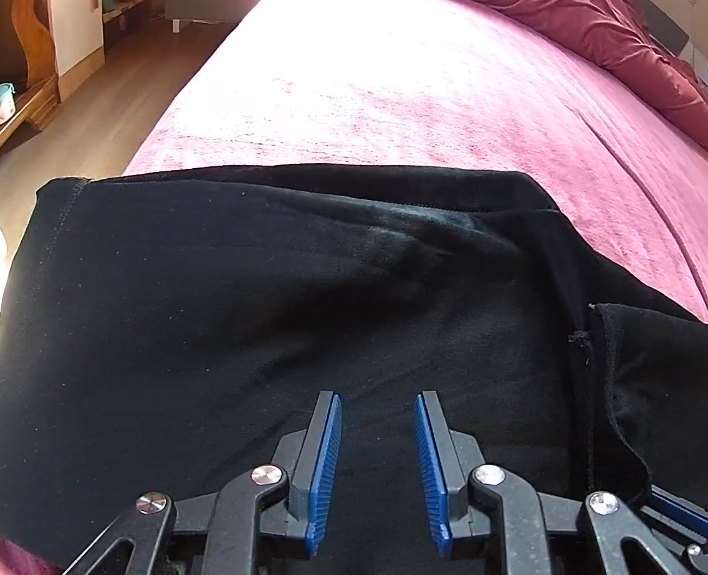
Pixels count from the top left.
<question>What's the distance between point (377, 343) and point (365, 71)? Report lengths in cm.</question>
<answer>29.6 centimeters.</answer>
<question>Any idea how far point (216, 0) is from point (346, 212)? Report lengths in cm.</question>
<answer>147.5 centimeters.</answer>
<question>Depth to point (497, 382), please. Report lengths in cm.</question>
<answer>18.2 centimeters.</answer>
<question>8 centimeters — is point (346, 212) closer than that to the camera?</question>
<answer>No.</answer>
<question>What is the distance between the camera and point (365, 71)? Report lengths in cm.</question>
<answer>34.3 centimeters.</answer>
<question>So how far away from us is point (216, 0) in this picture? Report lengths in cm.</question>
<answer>108.2 centimeters.</answer>
